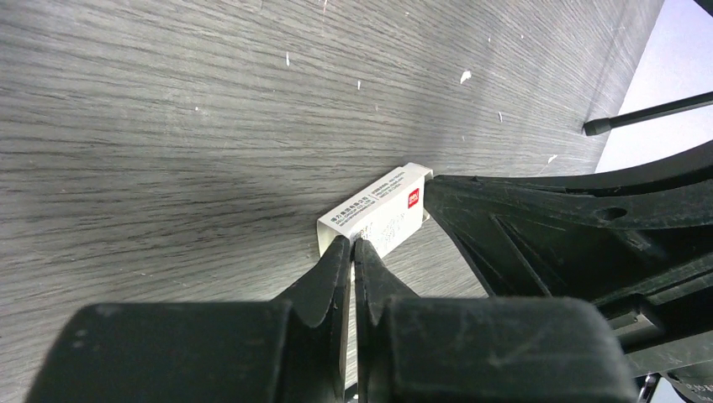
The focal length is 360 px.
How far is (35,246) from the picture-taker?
0.274 feet

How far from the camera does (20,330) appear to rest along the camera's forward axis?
8.7cm

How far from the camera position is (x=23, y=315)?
0.284 ft

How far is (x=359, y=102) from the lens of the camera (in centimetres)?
14.5

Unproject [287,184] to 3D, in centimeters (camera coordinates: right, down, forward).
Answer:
(-2.5, -0.6, 13.2)

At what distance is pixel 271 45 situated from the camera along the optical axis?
0.358 feet

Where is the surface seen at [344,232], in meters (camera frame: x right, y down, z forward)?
(-0.005, 0.012, 0.141)

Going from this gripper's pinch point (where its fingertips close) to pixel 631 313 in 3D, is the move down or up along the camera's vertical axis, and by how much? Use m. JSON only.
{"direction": "down", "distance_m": 0.020}

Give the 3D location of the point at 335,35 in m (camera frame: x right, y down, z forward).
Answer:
(-0.007, -0.058, 0.125)

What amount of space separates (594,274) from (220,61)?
0.152 metres

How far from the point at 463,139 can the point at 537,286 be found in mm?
99

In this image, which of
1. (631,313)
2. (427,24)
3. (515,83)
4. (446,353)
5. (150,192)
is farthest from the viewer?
(515,83)

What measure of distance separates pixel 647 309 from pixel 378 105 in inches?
4.87

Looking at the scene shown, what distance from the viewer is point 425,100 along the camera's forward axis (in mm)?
177

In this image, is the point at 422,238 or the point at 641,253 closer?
the point at 641,253

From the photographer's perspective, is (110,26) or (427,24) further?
(427,24)

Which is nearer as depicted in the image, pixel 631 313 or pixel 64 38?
pixel 64 38

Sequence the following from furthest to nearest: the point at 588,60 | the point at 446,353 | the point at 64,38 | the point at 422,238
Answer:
1. the point at 588,60
2. the point at 422,238
3. the point at 64,38
4. the point at 446,353

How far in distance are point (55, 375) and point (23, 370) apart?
0.088 metres

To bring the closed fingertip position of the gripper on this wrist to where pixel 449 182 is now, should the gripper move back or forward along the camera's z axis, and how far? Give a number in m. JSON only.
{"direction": "forward", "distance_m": 0.023}

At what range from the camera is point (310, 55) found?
12.1cm

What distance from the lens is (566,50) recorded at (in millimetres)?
296

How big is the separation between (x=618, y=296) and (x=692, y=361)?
26 mm

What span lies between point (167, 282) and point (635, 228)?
15.3 centimetres

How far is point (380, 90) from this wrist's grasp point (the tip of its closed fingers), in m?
0.066

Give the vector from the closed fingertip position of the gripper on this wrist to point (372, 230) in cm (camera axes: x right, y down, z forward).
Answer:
(1.0, -0.6, 0.4)

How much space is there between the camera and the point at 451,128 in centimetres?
20.4
